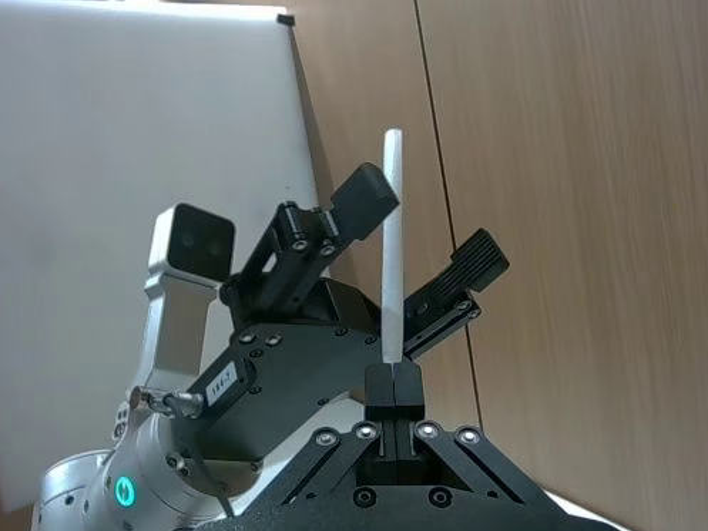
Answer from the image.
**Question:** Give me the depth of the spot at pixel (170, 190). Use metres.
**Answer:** 0.847

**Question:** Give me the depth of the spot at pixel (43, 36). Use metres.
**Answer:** 0.766

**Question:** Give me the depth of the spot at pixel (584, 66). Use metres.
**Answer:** 0.460

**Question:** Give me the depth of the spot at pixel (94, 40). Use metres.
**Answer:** 0.795

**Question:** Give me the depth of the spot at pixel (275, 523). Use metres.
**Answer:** 0.110

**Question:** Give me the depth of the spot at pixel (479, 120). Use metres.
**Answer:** 0.585

